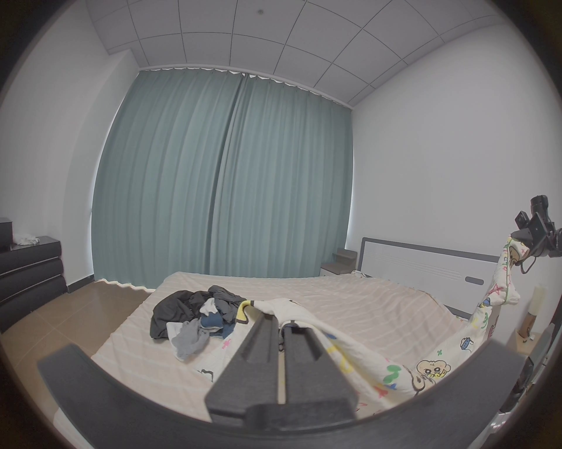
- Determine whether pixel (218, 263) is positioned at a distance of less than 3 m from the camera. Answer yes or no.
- Yes.
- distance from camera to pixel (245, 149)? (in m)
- Pixel (245, 149) is at a depth of 1.54 m.
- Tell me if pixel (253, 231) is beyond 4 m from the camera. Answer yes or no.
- No.
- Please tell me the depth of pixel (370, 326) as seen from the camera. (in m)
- Pixel (370, 326) sits 0.66 m from the camera.
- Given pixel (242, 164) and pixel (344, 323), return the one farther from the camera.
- Measured from the camera, the farther of pixel (242, 164) and pixel (344, 323) is pixel (242, 164).
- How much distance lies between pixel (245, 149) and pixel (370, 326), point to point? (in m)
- The 3D distance between pixel (245, 149) and pixel (370, 326) comes to 1.87 m.
